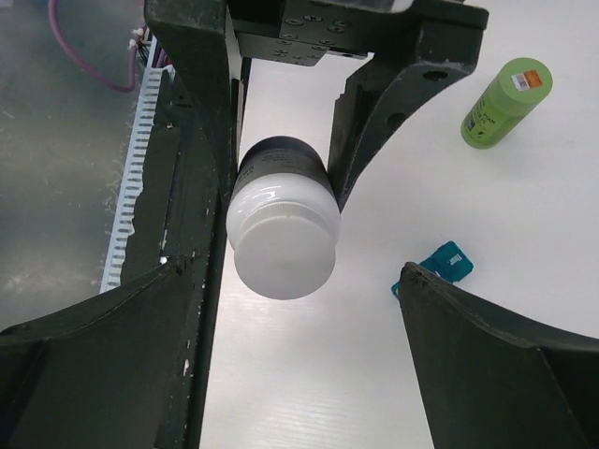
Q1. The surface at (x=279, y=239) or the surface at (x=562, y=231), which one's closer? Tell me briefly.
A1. Looks like the surface at (x=279, y=239).

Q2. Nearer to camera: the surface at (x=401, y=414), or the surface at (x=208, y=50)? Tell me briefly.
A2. The surface at (x=208, y=50) sits closer.

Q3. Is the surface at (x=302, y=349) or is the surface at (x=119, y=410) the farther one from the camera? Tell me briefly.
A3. The surface at (x=302, y=349) is the more distant one.

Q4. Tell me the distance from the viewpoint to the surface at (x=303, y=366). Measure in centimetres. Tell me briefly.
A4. 40.3 cm, roughly.

